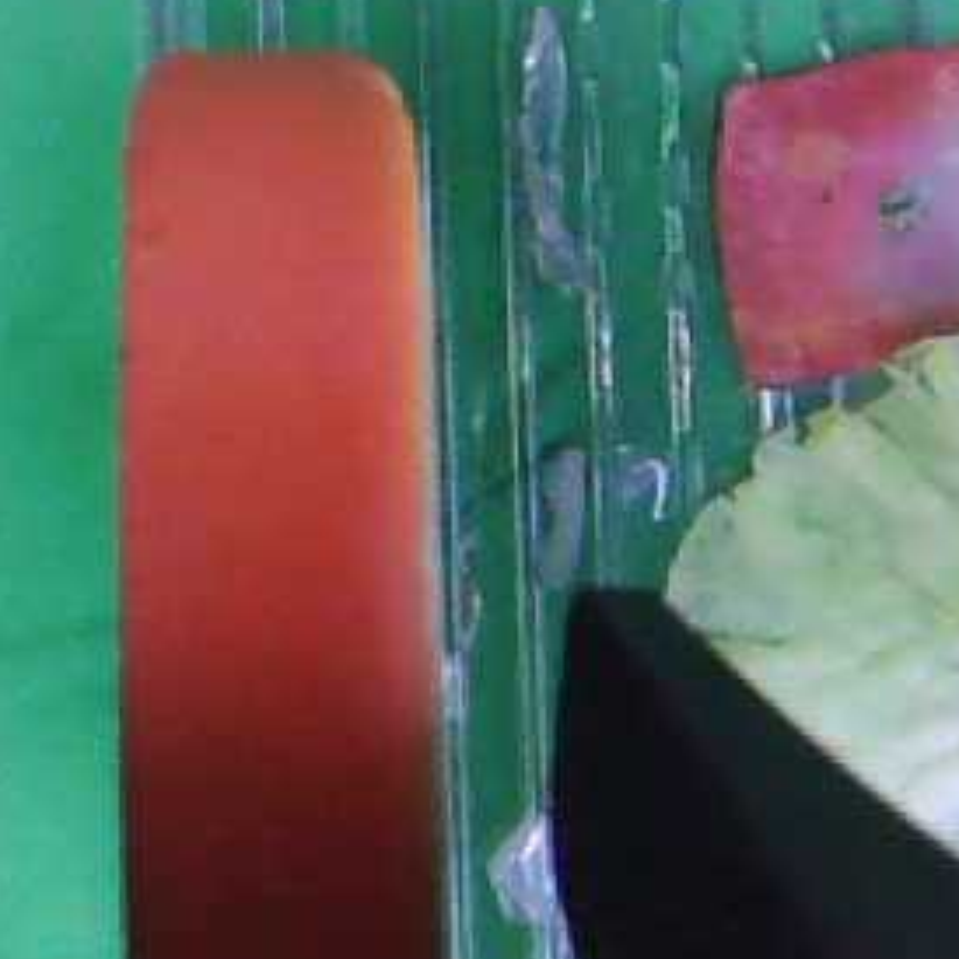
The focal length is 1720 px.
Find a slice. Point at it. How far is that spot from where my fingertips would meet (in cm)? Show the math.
Where the fingertips would meet: at (254, 720), depth ≈ 12.1 cm
Slice: at (281, 684), depth ≈ 10.1 cm
Ahead = object depth - fingertip depth = 10.1 - 12.1 = -2.0 cm
Right of the fingertips ≈ 0.2 cm
Down from the fingertips ≈ -0.7 cm
Distance = √(ahead² + right² + down²) = √((-2.0)² + 0.2² + (-0.7)²) = 2.1 cm
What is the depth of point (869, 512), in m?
0.229
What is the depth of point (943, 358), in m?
0.223
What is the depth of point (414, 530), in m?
0.104
